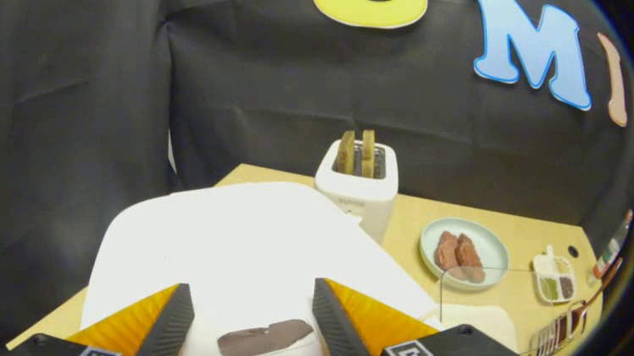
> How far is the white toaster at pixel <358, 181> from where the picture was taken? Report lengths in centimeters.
About 41.9 centimeters.
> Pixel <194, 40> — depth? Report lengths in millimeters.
Around 678 millimeters.
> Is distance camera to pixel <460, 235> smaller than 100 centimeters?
Yes.
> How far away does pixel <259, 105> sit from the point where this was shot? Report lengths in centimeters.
The camera is 74.6 centimeters from pixel <259, 105>.
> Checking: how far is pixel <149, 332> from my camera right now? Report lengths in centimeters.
It's 7.9 centimeters away.
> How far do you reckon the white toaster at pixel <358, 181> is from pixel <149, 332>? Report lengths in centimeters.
roughly 37.0 centimeters
